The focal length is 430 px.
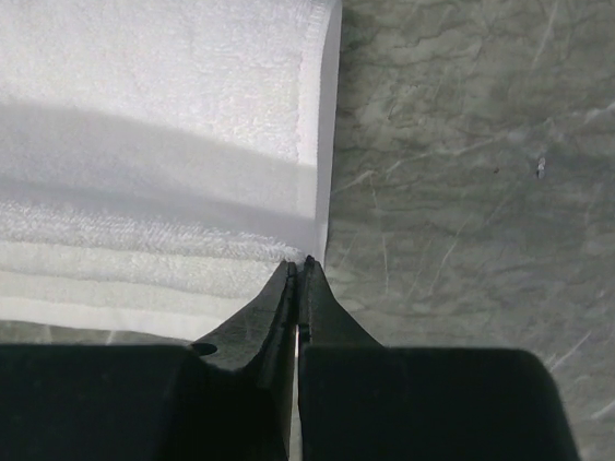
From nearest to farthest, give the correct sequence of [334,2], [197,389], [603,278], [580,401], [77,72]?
[197,389], [334,2], [77,72], [603,278], [580,401]

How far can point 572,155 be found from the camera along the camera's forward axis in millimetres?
204

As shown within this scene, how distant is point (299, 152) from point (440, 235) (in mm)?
97

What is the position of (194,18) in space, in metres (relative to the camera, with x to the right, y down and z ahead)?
(-0.046, -0.086, 0.172)

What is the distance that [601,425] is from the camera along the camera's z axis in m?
0.250

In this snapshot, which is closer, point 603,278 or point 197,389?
point 197,389

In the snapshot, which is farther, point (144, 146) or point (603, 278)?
point (603, 278)

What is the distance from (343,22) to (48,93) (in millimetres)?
136

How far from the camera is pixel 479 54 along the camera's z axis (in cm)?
19.4

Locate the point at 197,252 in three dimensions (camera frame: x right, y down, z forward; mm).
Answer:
(-43, 9, 171)

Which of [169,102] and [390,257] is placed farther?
[390,257]

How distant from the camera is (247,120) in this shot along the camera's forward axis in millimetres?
172

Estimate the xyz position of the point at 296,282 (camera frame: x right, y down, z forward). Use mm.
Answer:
(-3, 15, 122)

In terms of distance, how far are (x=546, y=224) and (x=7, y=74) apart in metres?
0.266

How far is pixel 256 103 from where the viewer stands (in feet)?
0.558

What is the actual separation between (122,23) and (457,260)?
0.194 meters

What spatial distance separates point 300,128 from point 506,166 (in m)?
0.110

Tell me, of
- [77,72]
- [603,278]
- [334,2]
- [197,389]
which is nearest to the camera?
[197,389]

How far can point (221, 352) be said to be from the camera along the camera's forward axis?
0.243ft

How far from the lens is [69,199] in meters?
0.176

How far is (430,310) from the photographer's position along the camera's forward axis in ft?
0.777

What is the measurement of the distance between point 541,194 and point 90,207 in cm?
20.9

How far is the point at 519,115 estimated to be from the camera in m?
0.201
